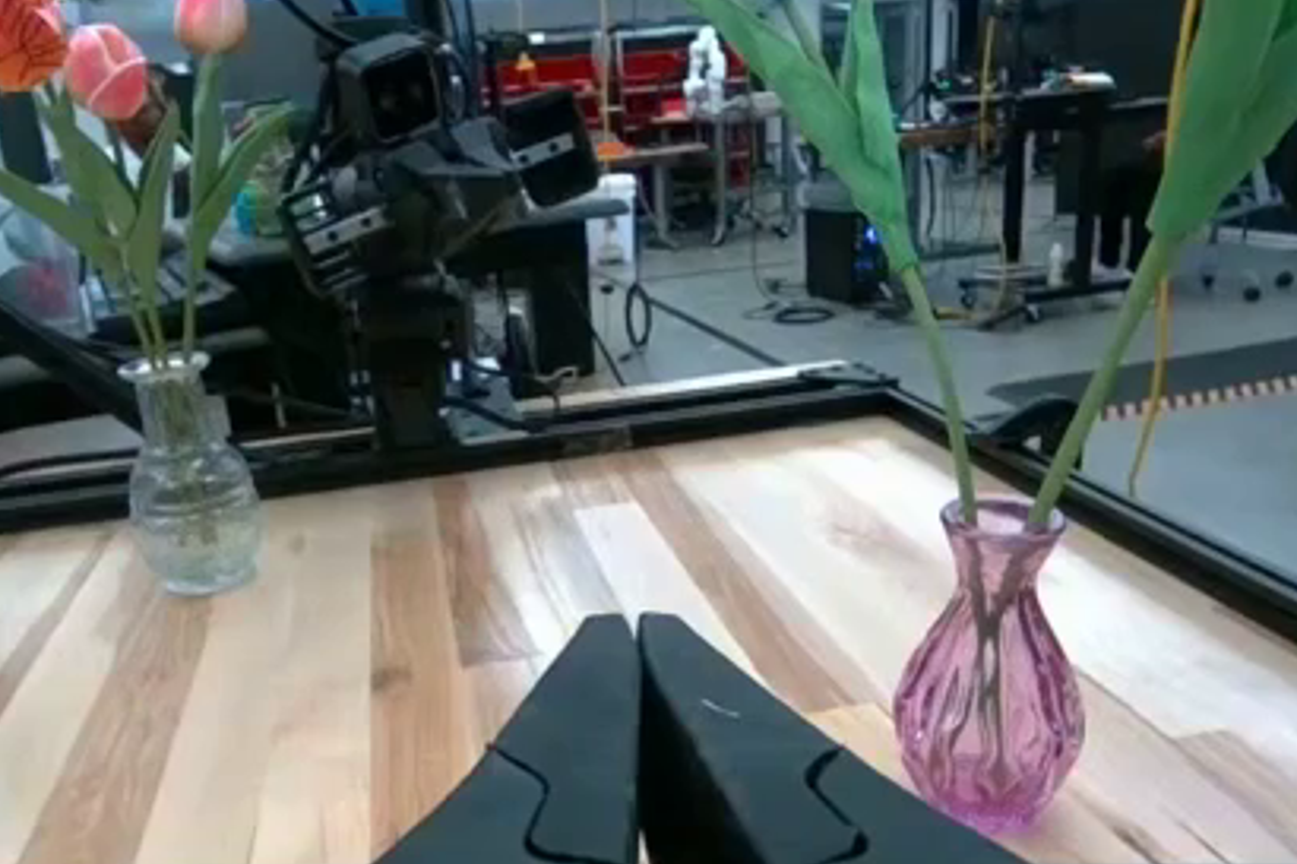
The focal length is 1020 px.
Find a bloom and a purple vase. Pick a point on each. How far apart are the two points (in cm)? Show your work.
Bloom: at (102, 58), depth: about 42.5 cm
Purple vase: at (988, 707), depth: about 33.4 cm
Difference in the image plane: about 41.6 cm
Depth difference = 42.5 - 33.4 = 9.1 cm
Straight-line distance = sqrt(difference in the image plane^2 + depth difference^2) = sqrt(41.6^2 + 9.1^2) = 42.6 cm
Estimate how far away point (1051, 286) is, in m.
5.393
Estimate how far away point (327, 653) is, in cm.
52.2
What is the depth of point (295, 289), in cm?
104.0
